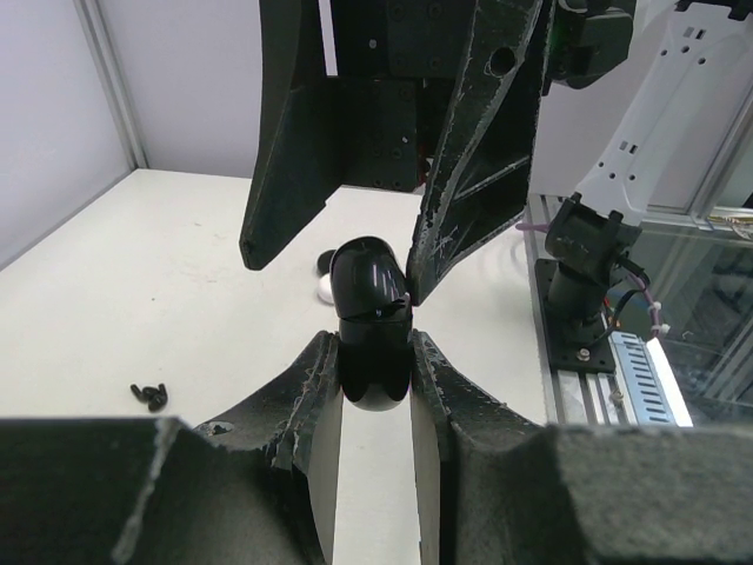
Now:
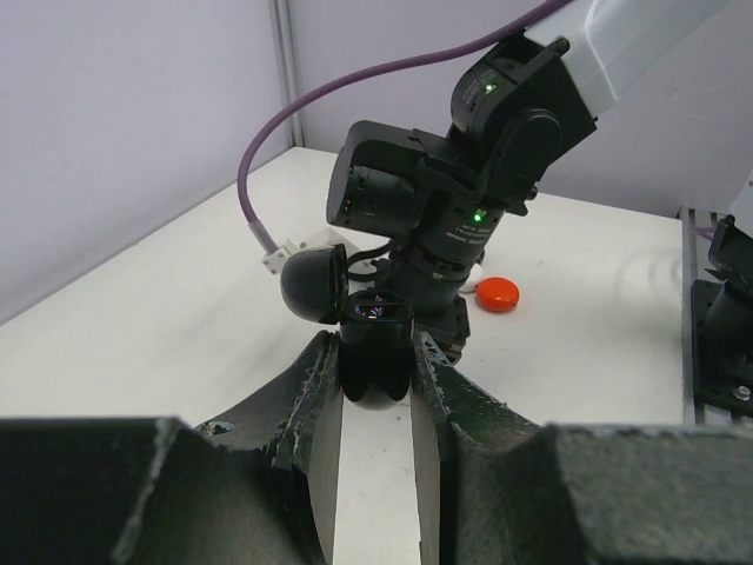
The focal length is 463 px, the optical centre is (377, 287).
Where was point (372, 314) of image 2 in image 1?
moved
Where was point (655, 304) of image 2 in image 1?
[508, 285]
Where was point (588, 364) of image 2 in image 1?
[461, 352]
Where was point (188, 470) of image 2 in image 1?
on the gripper
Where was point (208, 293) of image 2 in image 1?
[61, 352]
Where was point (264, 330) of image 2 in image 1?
[136, 381]
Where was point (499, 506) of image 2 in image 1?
on the gripper
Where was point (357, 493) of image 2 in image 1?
hidden
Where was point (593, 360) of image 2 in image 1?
[464, 348]
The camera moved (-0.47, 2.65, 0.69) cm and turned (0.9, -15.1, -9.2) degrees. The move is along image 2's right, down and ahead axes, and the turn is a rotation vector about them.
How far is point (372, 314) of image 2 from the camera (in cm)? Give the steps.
Match in image 1: it moved, so can't triangulate
Depth by eye ≈ 12.5 cm
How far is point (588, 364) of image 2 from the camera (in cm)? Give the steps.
Match in image 1: (461, 352)
Lens distortion: small
With the camera's turn undone = (461, 352) rotated by (-0.9, 15.1, 9.2) degrees = (583, 389)
Parallax in y = 389 − 364 = 25 px
Pixels from centre = 389 − 287 = 102 px
Depth = (focal length × move down − pixels from centre × move ahead) ÷ parallax = (463 × 2.65 − 102 × 0.69) ÷ 25 = (1226.95 − 70.38) ÷ 25 = 1156.57 ÷ 25 = 46.3 cm
